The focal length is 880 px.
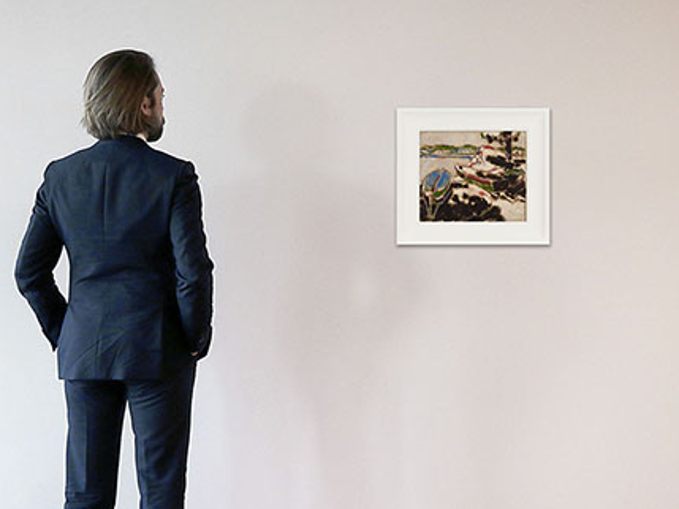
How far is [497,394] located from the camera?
292cm

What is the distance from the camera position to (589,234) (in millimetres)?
2886

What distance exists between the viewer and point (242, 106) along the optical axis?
297cm

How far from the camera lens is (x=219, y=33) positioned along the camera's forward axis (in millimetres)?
2975

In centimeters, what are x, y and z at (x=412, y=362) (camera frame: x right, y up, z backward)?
(25, -37, -295)

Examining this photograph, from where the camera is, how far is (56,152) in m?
3.03

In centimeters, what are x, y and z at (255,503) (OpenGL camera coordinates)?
(-28, -84, -300)

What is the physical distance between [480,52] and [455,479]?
4.71ft

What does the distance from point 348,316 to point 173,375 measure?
735 mm

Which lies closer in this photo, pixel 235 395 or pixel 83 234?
pixel 83 234

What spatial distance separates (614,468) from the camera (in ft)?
9.48

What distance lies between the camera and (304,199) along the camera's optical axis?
9.73ft

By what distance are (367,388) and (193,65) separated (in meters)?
1.22

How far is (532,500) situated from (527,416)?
28 centimetres

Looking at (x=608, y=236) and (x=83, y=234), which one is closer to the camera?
(x=83, y=234)

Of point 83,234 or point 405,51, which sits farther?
point 405,51

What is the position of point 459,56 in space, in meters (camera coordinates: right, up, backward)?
(0.40, 0.66, -2.91)

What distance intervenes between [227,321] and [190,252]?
67 cm

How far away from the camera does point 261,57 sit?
9.72 feet

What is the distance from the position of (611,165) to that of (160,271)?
4.92ft

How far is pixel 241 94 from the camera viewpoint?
117 inches
